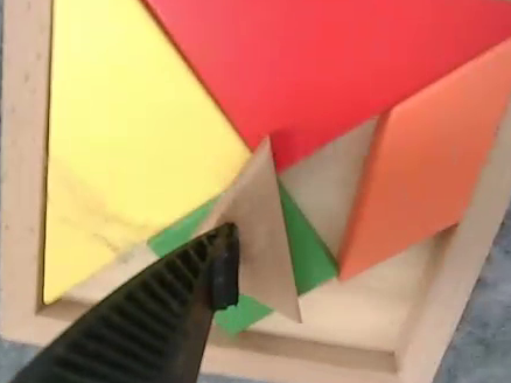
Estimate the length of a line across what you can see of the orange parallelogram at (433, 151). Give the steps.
Real span ≈ 2.7 cm
Endpoints: (377, 130), (481, 170)
Span in the image = √((481 - 377)² + (170 - 130)²) = 111 px
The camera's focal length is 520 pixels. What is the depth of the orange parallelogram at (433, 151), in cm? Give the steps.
Depth = focal length · real span / span in the image = 520 · 2.7 / 111 = 12.6 cm
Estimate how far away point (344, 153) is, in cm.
13.0
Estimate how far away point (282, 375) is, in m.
0.150
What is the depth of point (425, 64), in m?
0.115
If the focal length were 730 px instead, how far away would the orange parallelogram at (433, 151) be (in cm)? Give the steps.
Depth = focal length · real span / span in the image = 730 · 2.7 / 111 = 17.8 cm
